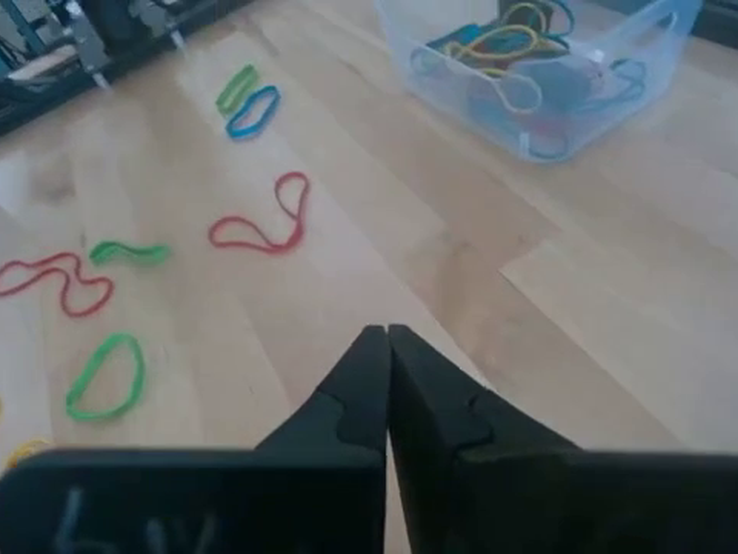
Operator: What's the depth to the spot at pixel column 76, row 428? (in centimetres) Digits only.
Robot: 29.4
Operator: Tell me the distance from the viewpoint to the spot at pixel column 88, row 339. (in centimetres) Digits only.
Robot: 33.8
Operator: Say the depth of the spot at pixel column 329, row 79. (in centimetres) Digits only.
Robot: 47.4
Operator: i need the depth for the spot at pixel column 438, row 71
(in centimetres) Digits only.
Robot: 36.9
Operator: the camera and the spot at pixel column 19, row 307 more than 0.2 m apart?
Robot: yes
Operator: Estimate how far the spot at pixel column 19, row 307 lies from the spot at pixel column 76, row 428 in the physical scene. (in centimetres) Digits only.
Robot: 14.7
